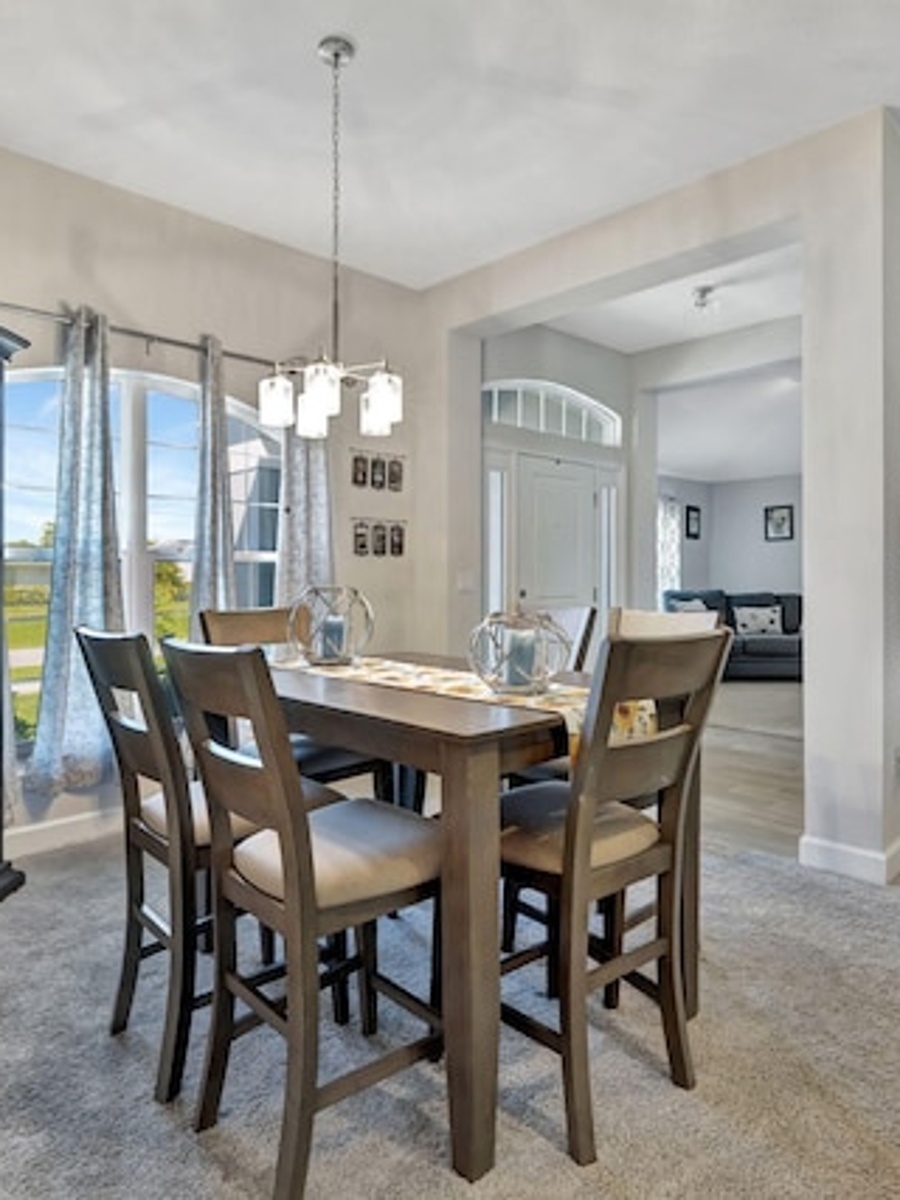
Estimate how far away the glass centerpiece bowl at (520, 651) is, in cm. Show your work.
Endpoints: (470, 651), (569, 651)
Real size ≈ 24.5 cm
Size in pixels = 569 - 470 = 99 px
Focal length ≈ 800 px
Depth = focal length · real size / size in pixels = 800 · 24.5 / 99 = 198.0 cm
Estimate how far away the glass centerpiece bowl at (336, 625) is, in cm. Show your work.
Endpoints: (289, 625), (374, 625)
Real size ≈ 26.7 cm
Size in pixels = 374 - 289 = 85 px
Depth = focal length · real size / size in pixels = 800 · 26.7 / 85 = 251.3 cm
